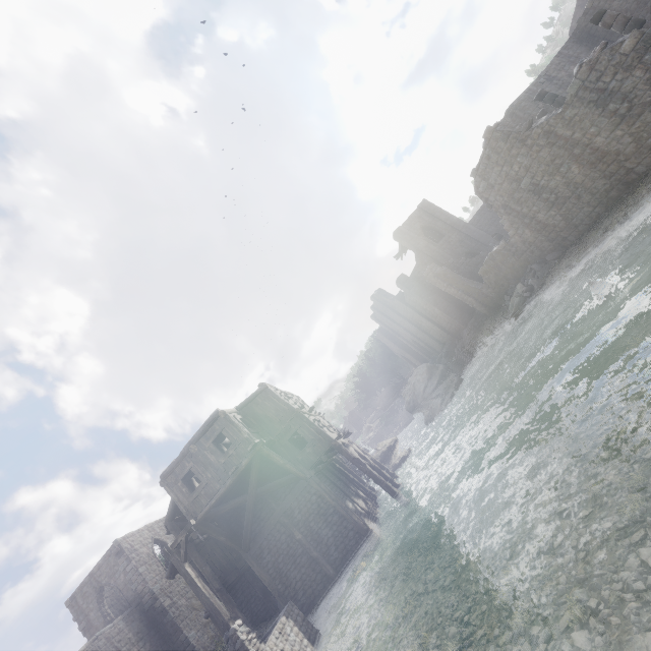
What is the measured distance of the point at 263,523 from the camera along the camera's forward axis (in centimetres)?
1731

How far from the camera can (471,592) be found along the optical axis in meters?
6.80

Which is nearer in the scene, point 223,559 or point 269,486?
point 269,486

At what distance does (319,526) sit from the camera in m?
16.8

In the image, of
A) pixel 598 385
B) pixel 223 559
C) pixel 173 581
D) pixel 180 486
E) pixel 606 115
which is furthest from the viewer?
pixel 173 581

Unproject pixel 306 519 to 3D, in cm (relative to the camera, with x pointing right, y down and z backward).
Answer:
(-98, 1011, -1698)

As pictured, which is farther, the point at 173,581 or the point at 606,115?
the point at 173,581

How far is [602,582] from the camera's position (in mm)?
4469

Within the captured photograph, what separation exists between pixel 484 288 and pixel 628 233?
14.8 metres

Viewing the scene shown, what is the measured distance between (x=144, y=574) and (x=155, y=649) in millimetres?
4554

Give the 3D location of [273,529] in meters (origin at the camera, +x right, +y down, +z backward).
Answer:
(-2.76, 10.74, -17.14)

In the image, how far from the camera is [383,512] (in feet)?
63.7

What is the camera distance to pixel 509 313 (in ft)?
80.8

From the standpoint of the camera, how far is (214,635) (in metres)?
24.1

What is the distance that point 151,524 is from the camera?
94.6ft

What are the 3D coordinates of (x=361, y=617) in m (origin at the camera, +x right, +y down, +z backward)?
(1.17, 9.50, -10.58)

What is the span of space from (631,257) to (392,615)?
47.1 feet

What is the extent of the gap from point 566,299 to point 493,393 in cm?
569

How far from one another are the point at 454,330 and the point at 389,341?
23870 mm

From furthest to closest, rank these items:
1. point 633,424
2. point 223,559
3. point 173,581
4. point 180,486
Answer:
point 173,581
point 223,559
point 180,486
point 633,424

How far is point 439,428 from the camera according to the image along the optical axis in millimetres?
22828

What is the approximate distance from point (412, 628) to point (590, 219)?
19.8 meters

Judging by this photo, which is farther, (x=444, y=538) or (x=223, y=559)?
(x=223, y=559)
